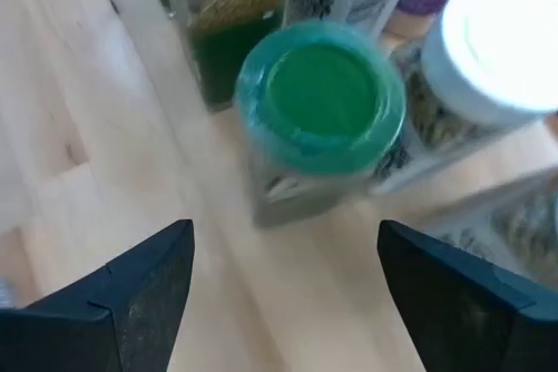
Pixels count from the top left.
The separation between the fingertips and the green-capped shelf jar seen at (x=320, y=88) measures 44mm.
